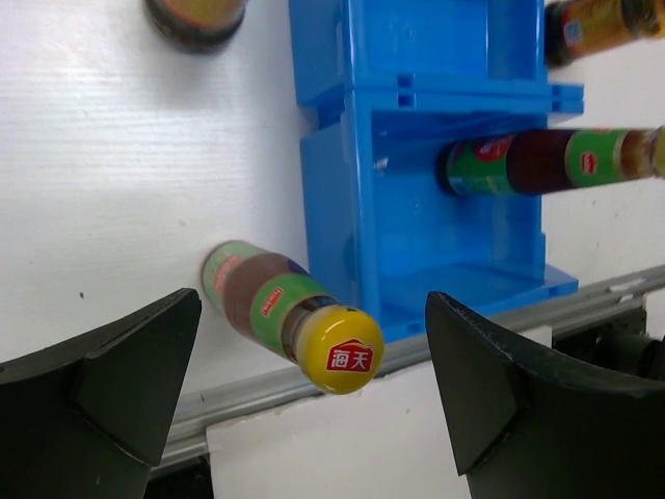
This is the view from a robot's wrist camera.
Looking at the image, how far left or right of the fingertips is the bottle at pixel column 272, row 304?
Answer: 2 cm to the left
